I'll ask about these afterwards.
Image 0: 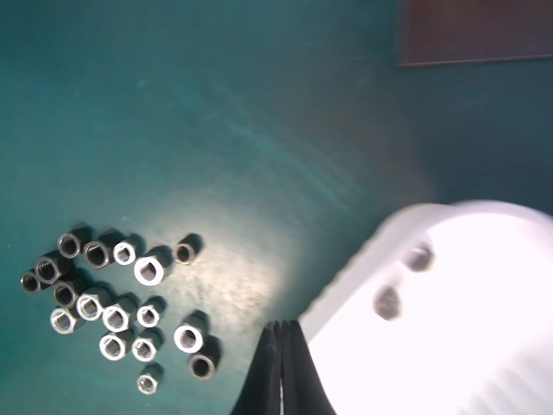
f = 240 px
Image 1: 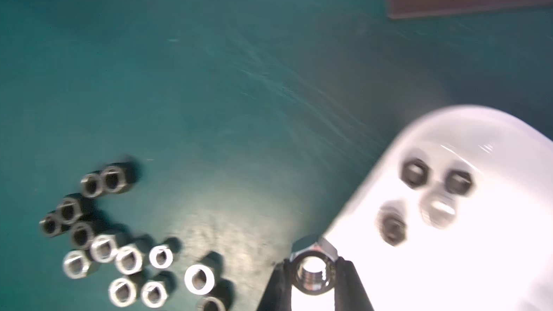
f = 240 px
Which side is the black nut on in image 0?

Left.

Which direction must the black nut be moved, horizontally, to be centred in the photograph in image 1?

Left.

